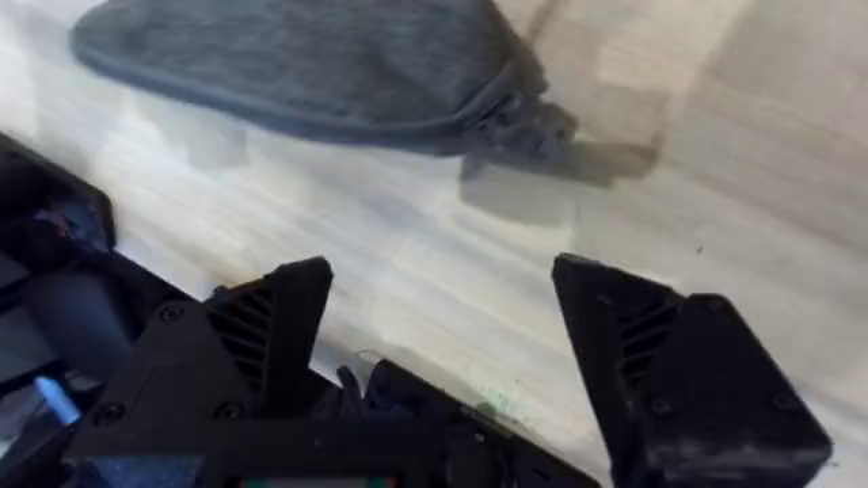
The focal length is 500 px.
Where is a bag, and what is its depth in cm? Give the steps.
Location: (300, 61)
Endpoints: (72, 30), (545, 88)
Size in pixels = sqrt((545 - 72)^2 + (88 - 30)^2) = 477 px
Physical size: about 24.1 cm
Distance = focal length * physical size / size in pixels = 500 * 24.1 / 477 = 25.3 cm
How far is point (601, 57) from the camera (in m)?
0.235
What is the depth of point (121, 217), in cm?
47.0
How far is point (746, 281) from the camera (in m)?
0.260
